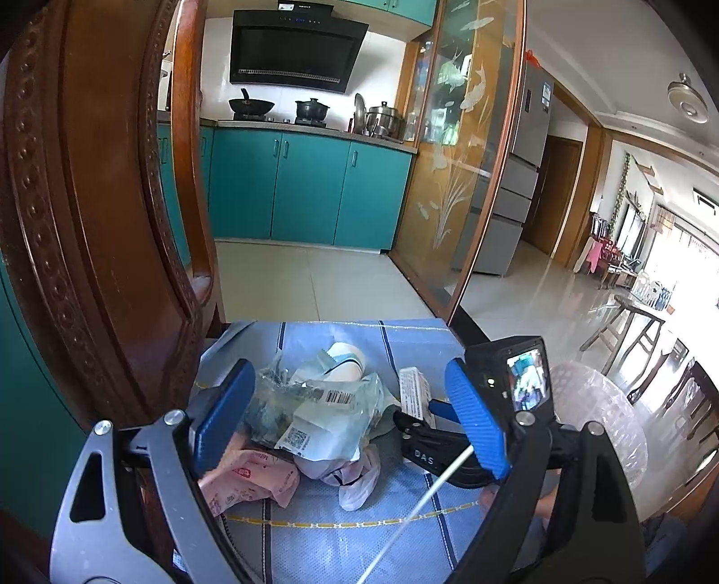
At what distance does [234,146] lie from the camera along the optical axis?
1.397 m

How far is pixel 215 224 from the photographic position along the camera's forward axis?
1607mm

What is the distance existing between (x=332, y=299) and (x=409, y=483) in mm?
1148

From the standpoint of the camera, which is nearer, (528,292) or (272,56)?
(272,56)

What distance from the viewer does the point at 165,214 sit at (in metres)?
0.202

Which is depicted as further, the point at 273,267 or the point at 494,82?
the point at 273,267

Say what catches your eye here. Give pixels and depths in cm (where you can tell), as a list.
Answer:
- blue striped tablecloth (340, 529)
- clear plastic bag (314, 404)
- white mesh basket (602, 418)
- white paper cup (347, 365): 30.7 cm
- pink wrapper (252, 480): 17.9 cm

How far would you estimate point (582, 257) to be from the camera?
10.026 feet

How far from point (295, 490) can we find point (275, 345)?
218mm

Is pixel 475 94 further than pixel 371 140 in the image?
No

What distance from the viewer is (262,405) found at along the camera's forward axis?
204mm

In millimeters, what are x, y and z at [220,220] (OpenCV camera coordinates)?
(-817, -442, 1606)

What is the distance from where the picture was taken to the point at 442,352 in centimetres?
42.5

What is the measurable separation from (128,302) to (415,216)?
1701mm

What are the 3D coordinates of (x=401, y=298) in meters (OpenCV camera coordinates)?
(0.292, 0.051, 1.500)

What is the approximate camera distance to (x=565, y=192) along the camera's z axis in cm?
322.0

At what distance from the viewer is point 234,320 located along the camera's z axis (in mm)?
1070

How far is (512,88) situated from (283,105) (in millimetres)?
1551
